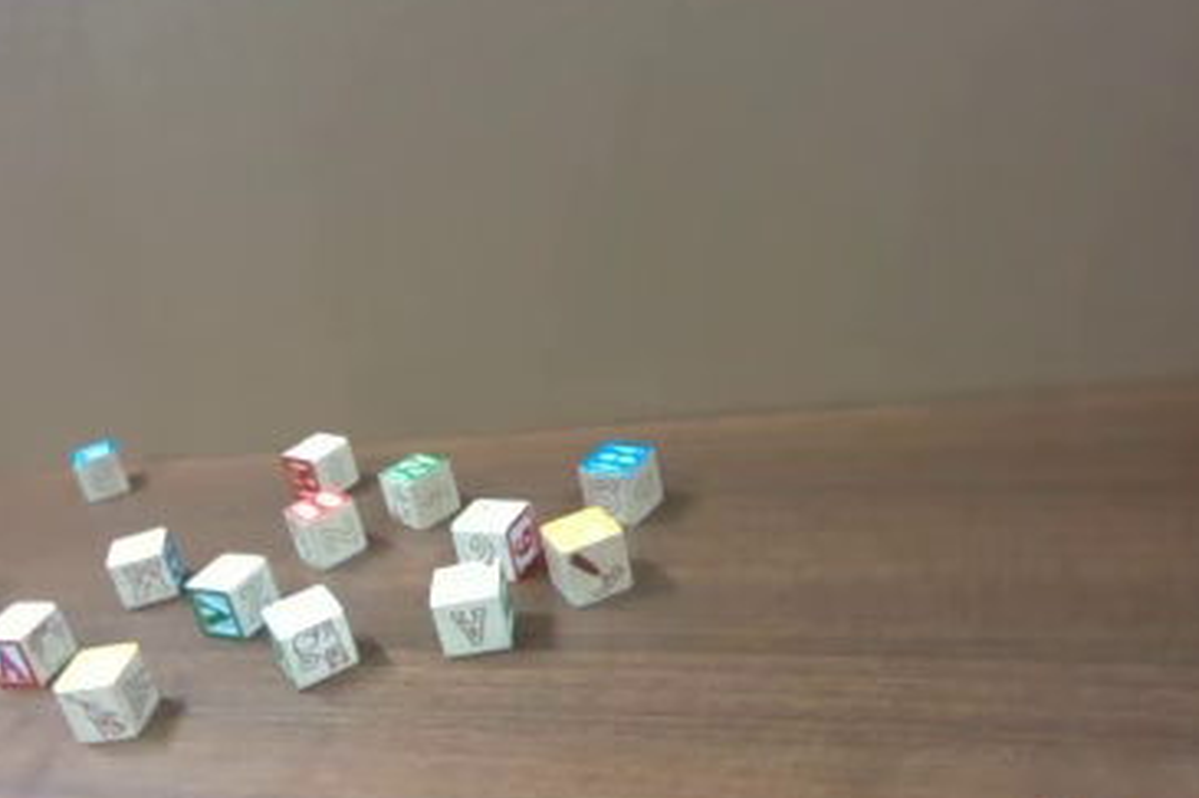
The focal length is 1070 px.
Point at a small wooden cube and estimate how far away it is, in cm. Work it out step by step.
Pixel: (103, 684)
Edge pixels: (87, 652), (129, 737)
Span in pixels = sqrt((129 - 87)^2 + (737 - 652)^2) = 95 px
Real span ≈ 4.2 cm
Depth = focal length * real span / span in pixels = 1070 * 4.2 / 95 = 47.3 cm
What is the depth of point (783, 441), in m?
0.57
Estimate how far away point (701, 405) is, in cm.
62.9
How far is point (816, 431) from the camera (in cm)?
57.7
